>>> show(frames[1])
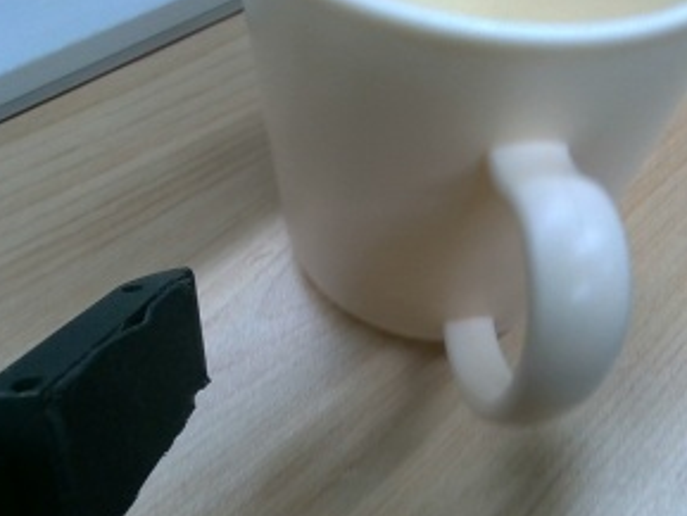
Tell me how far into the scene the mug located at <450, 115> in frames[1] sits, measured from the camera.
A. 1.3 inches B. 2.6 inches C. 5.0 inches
B
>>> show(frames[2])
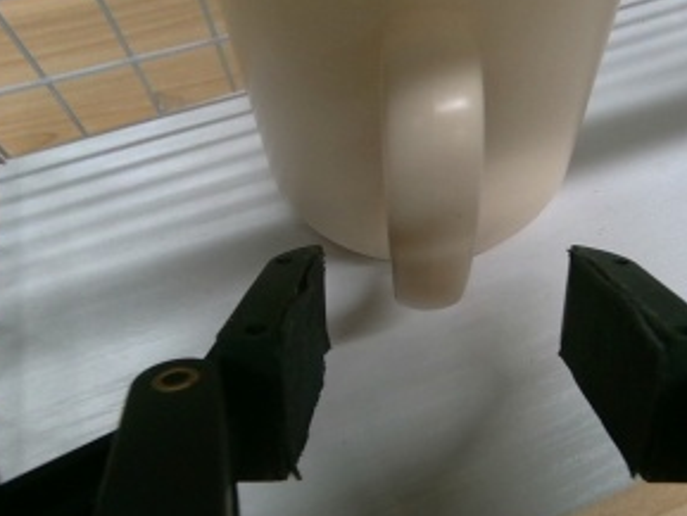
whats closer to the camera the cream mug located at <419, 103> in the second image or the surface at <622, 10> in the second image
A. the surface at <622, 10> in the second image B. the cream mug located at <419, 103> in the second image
B
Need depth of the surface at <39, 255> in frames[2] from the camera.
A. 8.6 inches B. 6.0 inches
B
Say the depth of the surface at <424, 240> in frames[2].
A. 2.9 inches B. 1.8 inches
A
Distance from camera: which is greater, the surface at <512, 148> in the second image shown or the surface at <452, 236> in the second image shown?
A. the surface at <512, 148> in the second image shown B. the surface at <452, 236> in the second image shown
A
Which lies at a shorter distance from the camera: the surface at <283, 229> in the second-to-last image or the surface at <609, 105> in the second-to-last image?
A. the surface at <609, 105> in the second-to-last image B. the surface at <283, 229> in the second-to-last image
A
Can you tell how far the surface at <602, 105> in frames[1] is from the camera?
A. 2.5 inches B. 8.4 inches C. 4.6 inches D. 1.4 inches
A
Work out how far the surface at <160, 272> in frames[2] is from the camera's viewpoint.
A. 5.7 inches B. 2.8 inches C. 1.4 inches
A
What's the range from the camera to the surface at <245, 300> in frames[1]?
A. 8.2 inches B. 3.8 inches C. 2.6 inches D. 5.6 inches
D
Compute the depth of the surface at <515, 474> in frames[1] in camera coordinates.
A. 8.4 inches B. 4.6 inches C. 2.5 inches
B
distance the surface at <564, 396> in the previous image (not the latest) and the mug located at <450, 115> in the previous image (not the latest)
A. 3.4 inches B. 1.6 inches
B
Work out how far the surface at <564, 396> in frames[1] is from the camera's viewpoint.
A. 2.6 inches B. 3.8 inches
A
